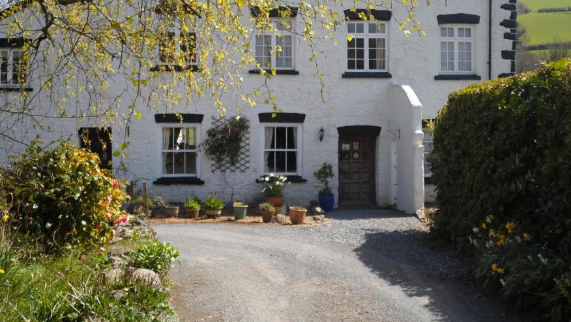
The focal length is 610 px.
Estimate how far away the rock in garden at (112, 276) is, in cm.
626.2
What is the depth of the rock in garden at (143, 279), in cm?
644.9
